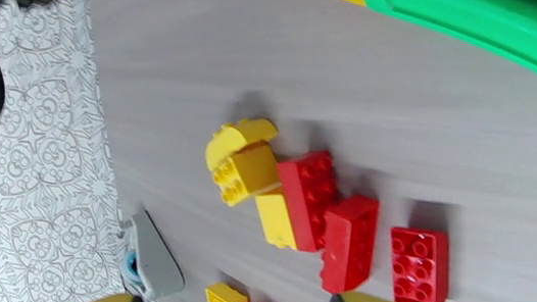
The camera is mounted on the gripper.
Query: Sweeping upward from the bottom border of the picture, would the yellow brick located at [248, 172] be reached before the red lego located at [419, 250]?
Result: no
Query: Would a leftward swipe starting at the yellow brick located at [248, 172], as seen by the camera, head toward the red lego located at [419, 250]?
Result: no
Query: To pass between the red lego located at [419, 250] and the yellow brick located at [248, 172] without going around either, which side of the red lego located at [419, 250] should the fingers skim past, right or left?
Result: left
